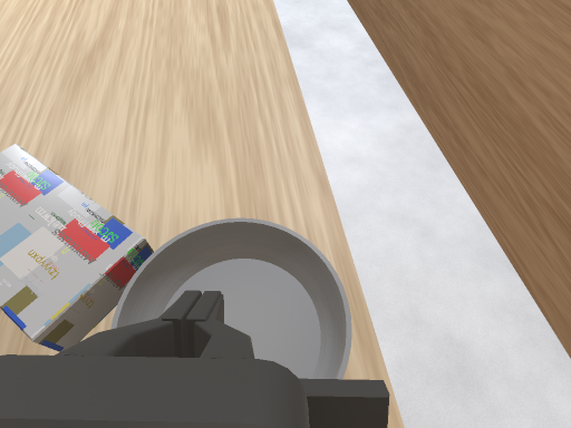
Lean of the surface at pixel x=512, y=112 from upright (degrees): 0 deg
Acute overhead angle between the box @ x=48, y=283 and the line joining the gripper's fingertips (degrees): 34 deg
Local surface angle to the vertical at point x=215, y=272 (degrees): 90 deg
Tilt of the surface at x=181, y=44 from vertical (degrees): 90 deg
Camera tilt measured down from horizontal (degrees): 56 deg
